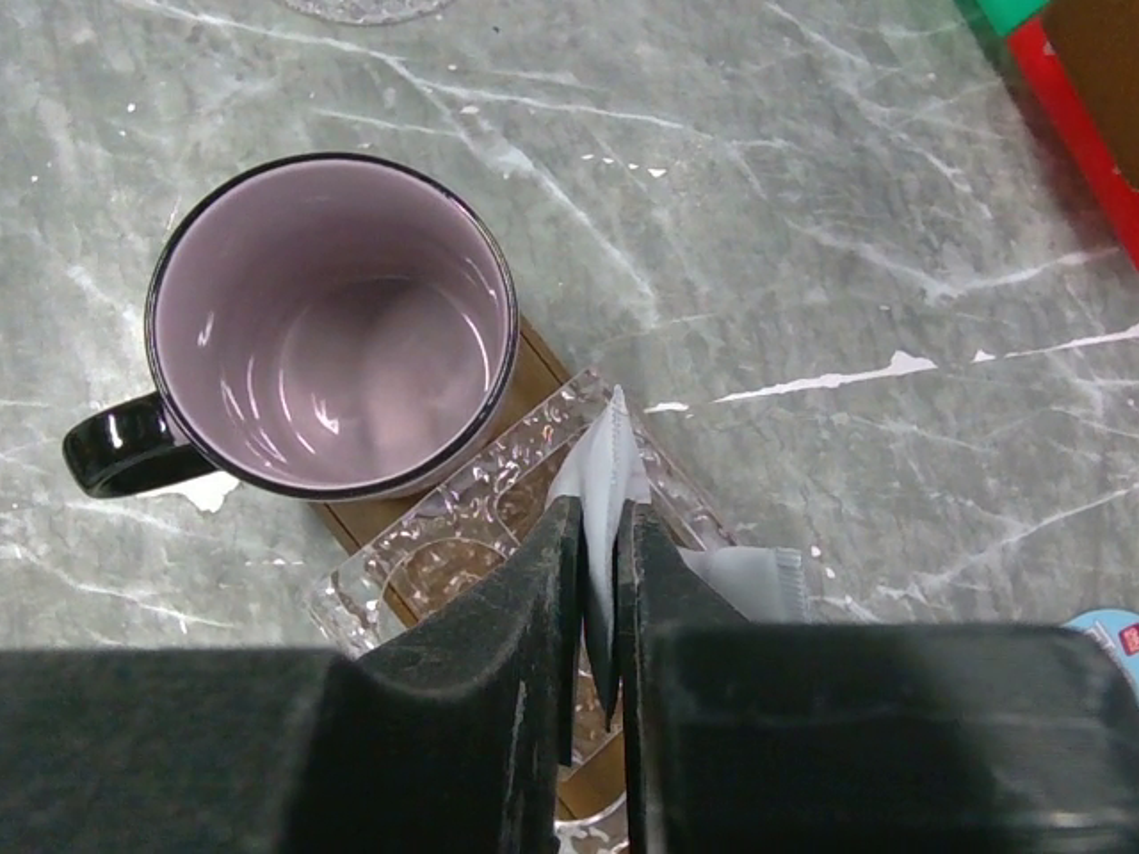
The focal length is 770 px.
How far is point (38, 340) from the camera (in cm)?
28.4
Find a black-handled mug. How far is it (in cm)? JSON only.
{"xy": [331, 301], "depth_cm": 26.5}
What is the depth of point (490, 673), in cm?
6.6
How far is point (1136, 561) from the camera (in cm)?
34.1
